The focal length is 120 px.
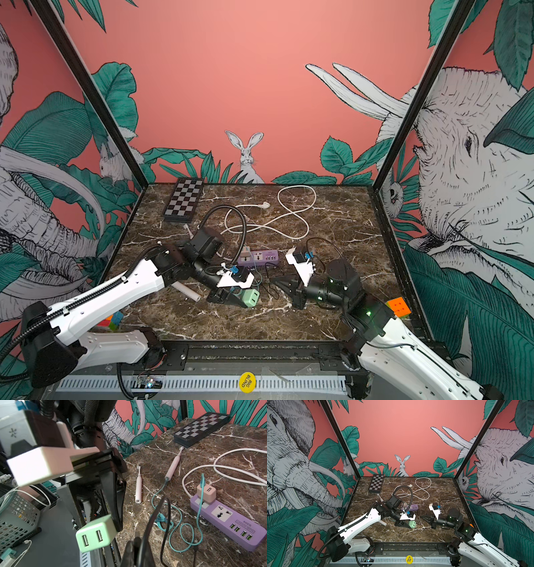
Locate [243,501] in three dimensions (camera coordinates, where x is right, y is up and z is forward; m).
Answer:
(0.304, -0.045, 0.317)

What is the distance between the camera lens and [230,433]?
509 millimetres

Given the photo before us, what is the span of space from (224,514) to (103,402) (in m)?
0.346

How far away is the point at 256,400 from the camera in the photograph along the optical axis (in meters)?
0.453

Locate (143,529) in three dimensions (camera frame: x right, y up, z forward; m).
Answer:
(0.034, -0.139, 0.380)

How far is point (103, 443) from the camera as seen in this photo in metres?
0.199

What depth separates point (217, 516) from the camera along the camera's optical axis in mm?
292

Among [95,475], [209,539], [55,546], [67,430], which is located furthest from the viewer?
[55,546]

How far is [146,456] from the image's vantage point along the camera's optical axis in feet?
2.153

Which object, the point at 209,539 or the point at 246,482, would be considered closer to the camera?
the point at 209,539

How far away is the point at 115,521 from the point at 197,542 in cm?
25.4

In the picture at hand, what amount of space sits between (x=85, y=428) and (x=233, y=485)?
0.434m

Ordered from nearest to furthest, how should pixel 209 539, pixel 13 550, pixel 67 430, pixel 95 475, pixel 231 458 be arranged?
pixel 67 430
pixel 95 475
pixel 209 539
pixel 231 458
pixel 13 550

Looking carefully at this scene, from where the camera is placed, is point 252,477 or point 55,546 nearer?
point 252,477

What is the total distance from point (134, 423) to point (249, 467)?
0.584 metres

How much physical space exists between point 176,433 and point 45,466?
2.140 feet

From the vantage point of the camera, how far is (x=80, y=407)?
0.164 meters

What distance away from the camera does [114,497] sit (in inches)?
6.02

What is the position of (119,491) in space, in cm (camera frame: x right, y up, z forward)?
(-2.3, -1.2, 19.2)

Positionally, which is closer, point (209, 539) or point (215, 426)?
point (209, 539)

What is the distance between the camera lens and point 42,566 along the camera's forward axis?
442mm

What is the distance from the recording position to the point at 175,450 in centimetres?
58.8

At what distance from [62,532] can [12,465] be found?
53.2 centimetres
